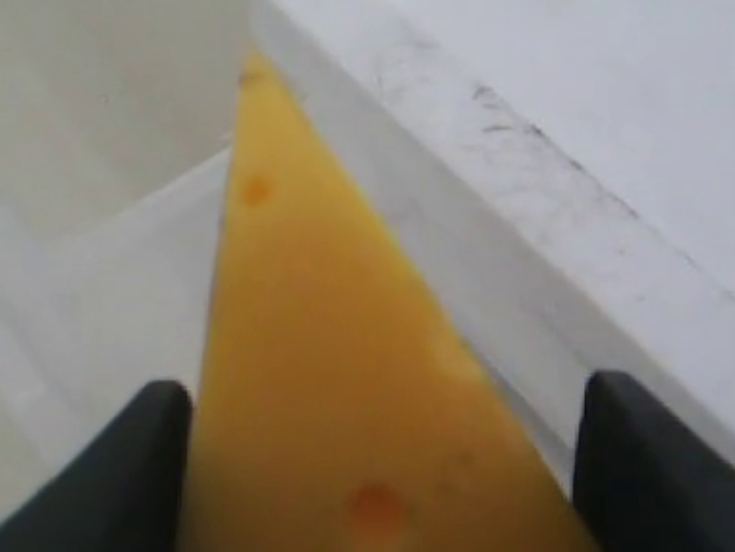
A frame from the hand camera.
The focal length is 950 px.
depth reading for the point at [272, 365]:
100 millimeters
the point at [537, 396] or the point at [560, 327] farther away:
the point at [537, 396]
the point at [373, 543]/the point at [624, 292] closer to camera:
the point at [373, 543]
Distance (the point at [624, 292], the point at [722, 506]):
72 millimeters
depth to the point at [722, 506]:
87 millimeters
